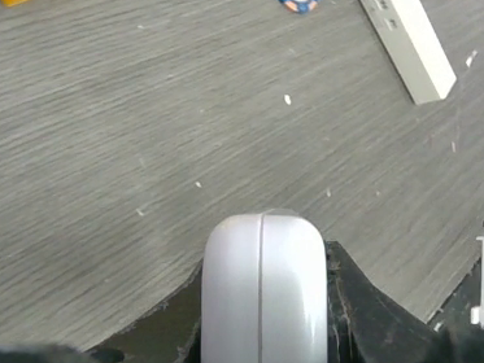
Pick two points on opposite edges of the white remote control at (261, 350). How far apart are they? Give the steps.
Real span ≈ 1.8 cm
Edge pixels: (201, 350), (327, 350)
Span in pixels = 327 - 201 = 126 px
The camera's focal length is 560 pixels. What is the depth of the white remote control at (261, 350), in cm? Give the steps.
Depth = focal length × real span / span in pixels = 560 × 1.8 / 126 = 8.0 cm
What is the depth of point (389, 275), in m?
0.38
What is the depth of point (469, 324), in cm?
44.6
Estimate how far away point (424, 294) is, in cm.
40.7
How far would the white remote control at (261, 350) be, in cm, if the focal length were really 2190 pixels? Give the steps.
Depth = focal length × real span / span in pixels = 2190 × 1.8 / 126 = 31.3 cm
